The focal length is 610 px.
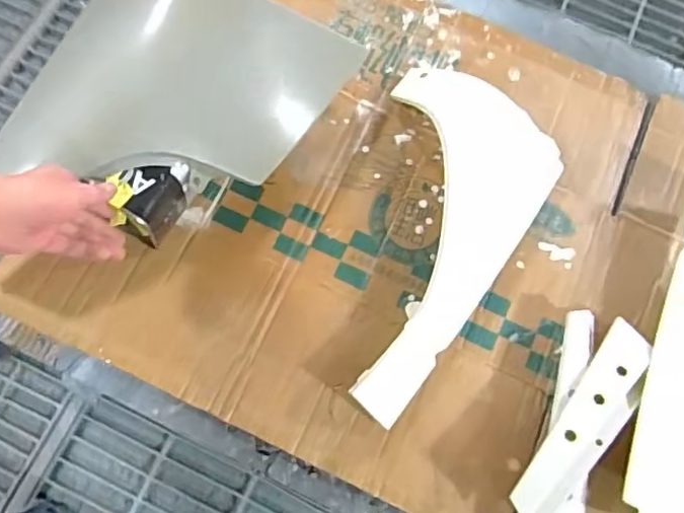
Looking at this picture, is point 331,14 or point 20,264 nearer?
point 20,264

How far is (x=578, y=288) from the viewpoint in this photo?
2.324 ft

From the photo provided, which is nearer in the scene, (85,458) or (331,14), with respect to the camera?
(331,14)

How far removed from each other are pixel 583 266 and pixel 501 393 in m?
0.18

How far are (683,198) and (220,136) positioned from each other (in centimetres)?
55.1

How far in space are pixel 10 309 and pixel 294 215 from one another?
1.060 ft

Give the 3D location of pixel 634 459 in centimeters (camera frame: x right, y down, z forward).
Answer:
(28.8, 20.1, 61.9)

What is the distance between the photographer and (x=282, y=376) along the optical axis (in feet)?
2.11

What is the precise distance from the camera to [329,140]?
0.73m

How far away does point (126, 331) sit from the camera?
630mm

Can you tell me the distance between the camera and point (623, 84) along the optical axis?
794mm

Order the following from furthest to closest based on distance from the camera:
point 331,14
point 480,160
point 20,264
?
point 331,14, point 480,160, point 20,264

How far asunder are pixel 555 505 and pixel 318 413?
24.1 centimetres

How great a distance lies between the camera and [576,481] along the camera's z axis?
23.61 inches

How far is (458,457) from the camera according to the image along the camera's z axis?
640 mm

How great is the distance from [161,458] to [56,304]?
2.082 feet

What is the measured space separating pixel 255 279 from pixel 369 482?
244 mm

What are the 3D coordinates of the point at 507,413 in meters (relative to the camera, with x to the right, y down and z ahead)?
(0.176, 0.167, 0.661)

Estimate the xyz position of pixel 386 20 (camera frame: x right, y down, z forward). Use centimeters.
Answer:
(5.7, -30.5, 78.9)

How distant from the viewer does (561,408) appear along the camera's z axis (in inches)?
24.24

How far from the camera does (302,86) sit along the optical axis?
0.66 meters

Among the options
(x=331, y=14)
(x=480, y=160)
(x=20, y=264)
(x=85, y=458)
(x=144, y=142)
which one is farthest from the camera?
(x=85, y=458)

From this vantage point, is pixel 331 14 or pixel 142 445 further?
pixel 142 445
